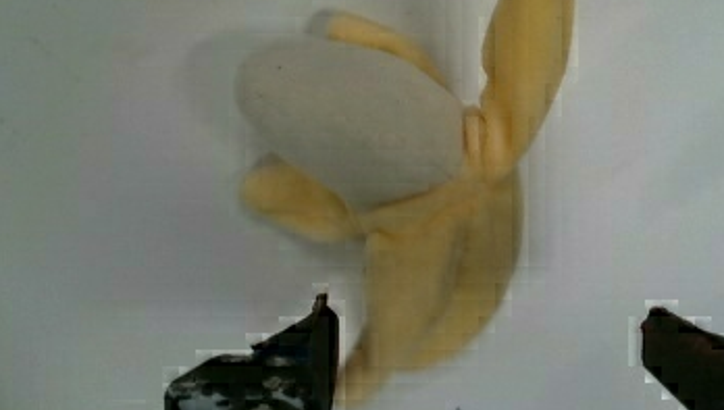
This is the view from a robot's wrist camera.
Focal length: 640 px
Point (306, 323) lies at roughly 14 cm from the camera.
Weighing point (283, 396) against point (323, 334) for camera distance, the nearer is point (283, 396).
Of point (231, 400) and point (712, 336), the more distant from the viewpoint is point (712, 336).
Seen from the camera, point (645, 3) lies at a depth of 20 cm.
